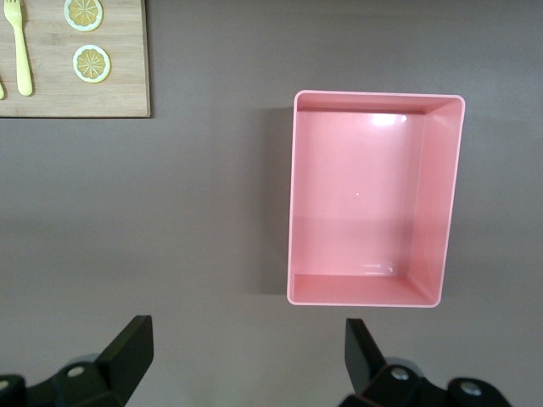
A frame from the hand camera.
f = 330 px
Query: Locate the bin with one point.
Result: x=372, y=292
